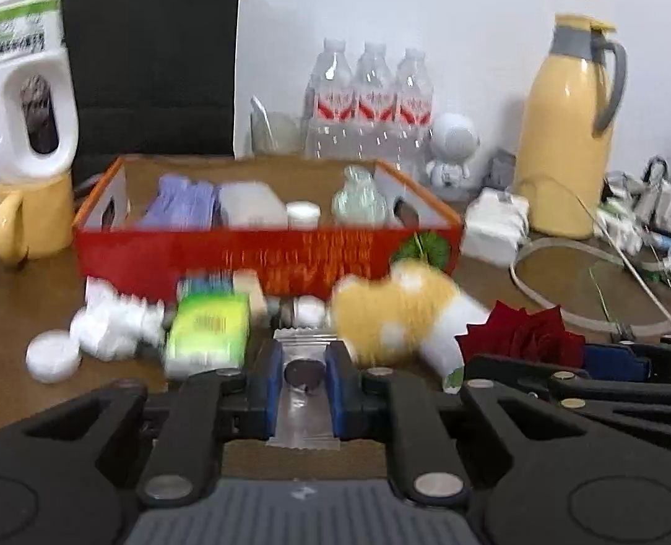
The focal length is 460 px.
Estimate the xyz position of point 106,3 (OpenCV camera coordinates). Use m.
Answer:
(-0.285, -0.334, 0.454)

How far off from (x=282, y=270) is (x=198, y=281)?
6.8 centimetres

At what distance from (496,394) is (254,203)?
430mm

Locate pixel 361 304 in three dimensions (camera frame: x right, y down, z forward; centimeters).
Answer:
(1.7, 2.1, 30.0)

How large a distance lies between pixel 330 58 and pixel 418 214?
0.981 feet

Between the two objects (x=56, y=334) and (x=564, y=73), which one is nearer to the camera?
(x=56, y=334)

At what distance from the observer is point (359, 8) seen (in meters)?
0.616

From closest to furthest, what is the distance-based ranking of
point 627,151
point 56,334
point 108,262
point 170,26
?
point 56,334 < point 108,262 < point 170,26 < point 627,151

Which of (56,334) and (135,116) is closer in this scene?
(56,334)

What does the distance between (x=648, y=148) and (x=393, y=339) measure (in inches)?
35.70

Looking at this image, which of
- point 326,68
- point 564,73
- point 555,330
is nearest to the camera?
point 555,330

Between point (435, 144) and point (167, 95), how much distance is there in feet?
1.324

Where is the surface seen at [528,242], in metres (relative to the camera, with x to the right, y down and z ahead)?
(0.234, -0.034, 0.526)

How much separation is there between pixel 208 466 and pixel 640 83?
104.4cm

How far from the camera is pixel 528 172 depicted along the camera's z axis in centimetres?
60.6

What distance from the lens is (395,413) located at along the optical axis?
8.6 centimetres

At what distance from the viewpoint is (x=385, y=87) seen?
2.117 ft

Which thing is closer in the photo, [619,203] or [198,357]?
[198,357]

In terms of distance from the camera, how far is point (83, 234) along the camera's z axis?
309mm

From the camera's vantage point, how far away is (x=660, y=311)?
428 millimetres

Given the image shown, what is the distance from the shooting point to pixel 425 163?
0.723 m

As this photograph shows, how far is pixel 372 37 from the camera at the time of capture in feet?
2.103

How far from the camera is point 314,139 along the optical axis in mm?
654
